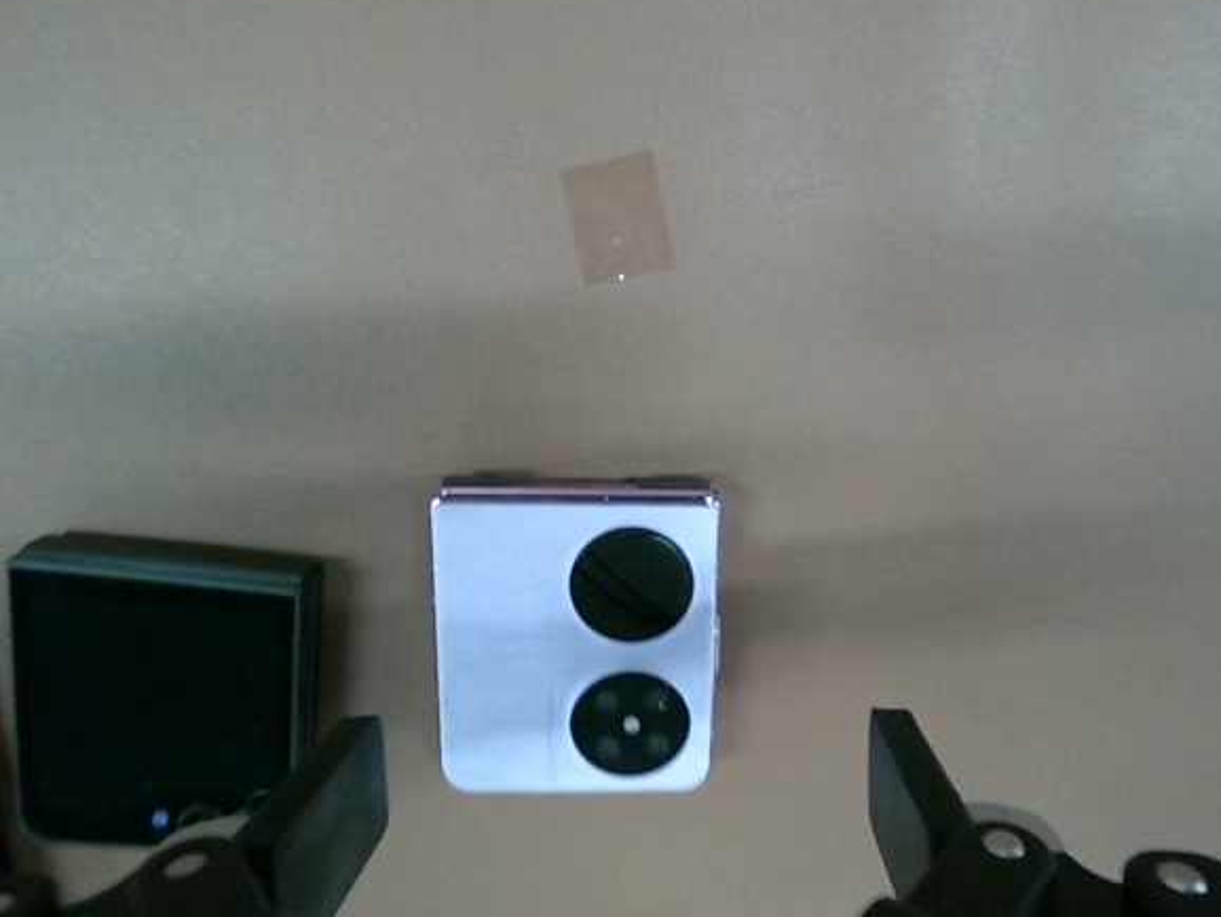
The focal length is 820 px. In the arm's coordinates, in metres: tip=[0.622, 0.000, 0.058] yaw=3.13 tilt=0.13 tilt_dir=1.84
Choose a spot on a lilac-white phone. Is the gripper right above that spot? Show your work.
Lilac-white phone: pixel (575, 634)
Going straight down, the gripper lands at: (635, 617)
Gap right in the picture ≈ -0.016 m
Gap up in the picture ≈ -0.005 m
Picture right, in the arm's axes = (cos(yaw), sin(yaw)) = (cos(3.13), sin(3.13)) = (-1.000, 0.012)
Picture up, in the arm's axes = (-sin(yaw), cos(yaw)) = (-0.012, -1.000)
Move = gap right × picture right + gap up × picture up = -0.016 × (-1.000, 0.012) + (-0.005) × (-0.012, -1.000) = (0.016, 0.005) m
Target = tip + move = (0.622, 0.000) + (0.016, 0.005) = (0.638, 0.005) m
Distance to move = √(0.016² + 0.005²) = 0.017 m
Lined up (within 0.02 m)? 0.017 < 0.02, so yes
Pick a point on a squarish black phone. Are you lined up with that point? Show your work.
Squarish black phone: pixel (161, 681)
Going straight down, the gripper lands at: (635, 617)
Gap right in the picture ≈ -0.126 m
Gap up in the picture ≈ -0.014 m
Picture right, in the arm's axes = (cos(yaw), sin(yaw)) = (cos(3.13), sin(3.13)) = (-1.000, 0.012)
Picture up, in the arm's axes = (-sin(yaw), cos(yaw)) = (-0.012, -1.000)
Move = gap right × picture right + gap up × picture up = -0.126 × (-1.000, 0.012) + (-0.014) × (-0.012, -1.000) = (0.126, 0.012) m
Target = tip + move = (0.622, 0.000) + (0.126, 0.012) = (0.748, 0.012) m
Distance to move = √(0.126² + 0.012²) = 0.127 m
Lined up (within 0.02 m)? 0.127 ≥ 0.02, so no
